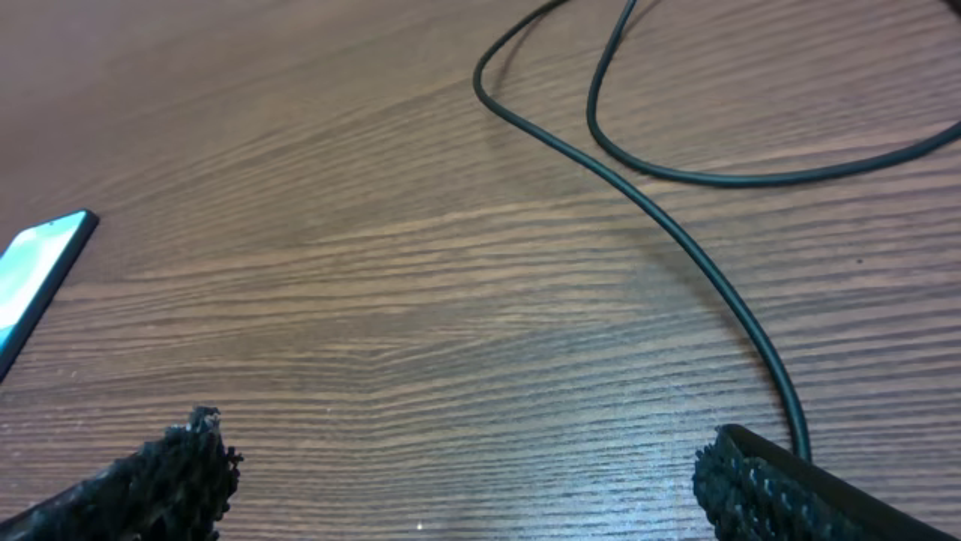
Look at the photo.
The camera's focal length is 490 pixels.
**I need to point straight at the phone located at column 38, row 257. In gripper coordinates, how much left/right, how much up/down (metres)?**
left 0.312 metres, then down 0.064 metres

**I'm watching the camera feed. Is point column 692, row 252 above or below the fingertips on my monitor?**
above

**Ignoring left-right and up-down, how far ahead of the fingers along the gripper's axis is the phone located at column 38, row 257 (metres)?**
around 0.240 metres

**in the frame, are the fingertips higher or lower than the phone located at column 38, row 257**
lower

